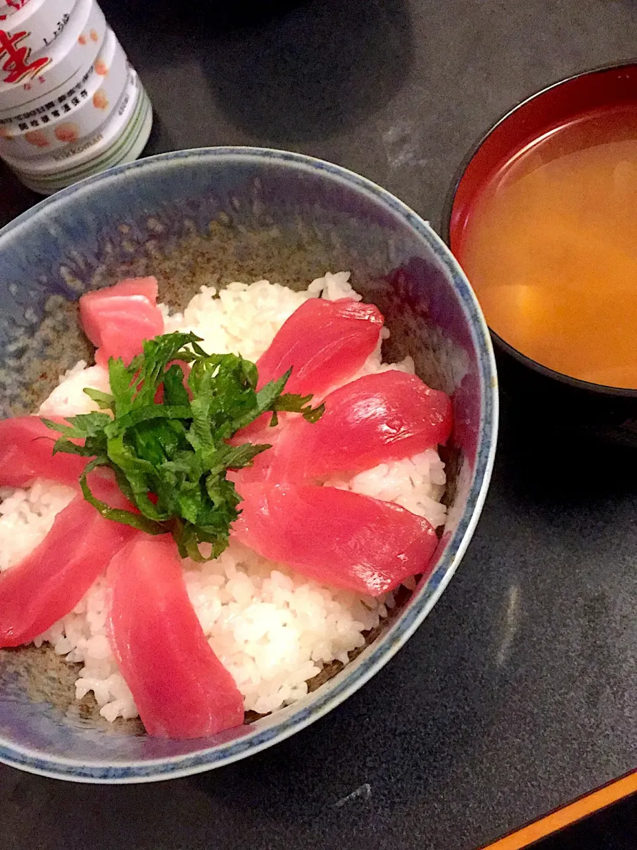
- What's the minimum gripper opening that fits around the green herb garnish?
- 2.6 in
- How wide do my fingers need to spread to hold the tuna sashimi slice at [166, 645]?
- 1.1 in
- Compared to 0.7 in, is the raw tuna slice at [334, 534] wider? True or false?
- true
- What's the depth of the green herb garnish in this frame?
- 14.0 in
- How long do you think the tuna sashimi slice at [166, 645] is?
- 2.5 in
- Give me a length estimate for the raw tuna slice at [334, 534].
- 2.4 in
